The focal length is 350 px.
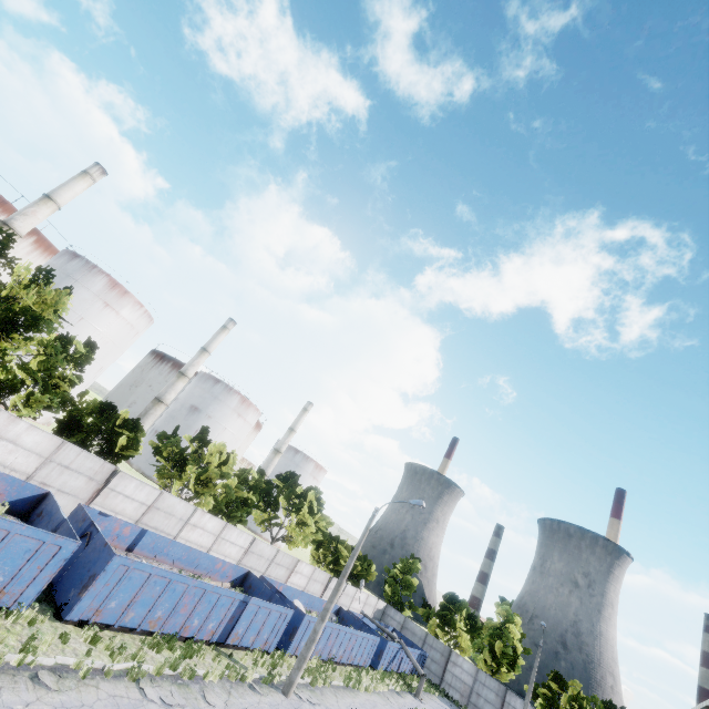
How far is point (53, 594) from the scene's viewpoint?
12.2 m

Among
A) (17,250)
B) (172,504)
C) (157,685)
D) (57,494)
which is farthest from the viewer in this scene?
(17,250)

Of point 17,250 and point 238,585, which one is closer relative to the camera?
point 238,585

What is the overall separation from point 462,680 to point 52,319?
47.9 m

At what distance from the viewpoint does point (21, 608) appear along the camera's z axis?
10477mm

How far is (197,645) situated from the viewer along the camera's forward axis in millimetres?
14297

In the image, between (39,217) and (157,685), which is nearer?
(157,685)

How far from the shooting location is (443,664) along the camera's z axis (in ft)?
124

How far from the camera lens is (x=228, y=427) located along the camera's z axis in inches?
2244

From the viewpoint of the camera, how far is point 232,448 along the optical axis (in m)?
58.7

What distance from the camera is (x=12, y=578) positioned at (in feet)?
33.6

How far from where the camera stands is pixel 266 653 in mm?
18891

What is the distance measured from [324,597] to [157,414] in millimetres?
33065

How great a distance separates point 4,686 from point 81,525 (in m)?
6.33

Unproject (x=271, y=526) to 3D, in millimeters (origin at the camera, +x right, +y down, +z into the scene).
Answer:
(-7901, 16492, 33938)

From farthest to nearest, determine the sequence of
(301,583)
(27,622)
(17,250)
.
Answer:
(17,250) > (301,583) > (27,622)

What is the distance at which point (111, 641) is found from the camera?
11664mm

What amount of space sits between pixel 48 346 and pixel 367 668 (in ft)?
102

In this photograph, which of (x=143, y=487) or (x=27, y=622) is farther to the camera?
(x=143, y=487)

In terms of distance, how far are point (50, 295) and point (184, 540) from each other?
1565 centimetres

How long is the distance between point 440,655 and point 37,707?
138 ft

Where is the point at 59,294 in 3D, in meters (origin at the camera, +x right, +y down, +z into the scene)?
(-15.07, -3.08, 18.09)

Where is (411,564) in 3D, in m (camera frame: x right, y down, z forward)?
(7.51, 27.65, 46.69)
